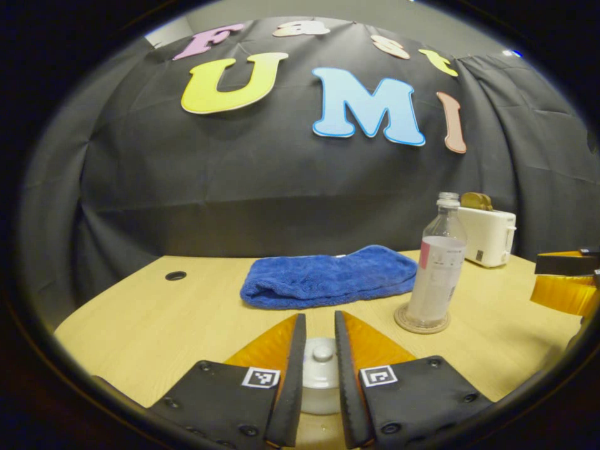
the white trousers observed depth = white trousers not found
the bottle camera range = 0.191 m
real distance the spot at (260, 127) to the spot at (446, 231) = 0.529 m
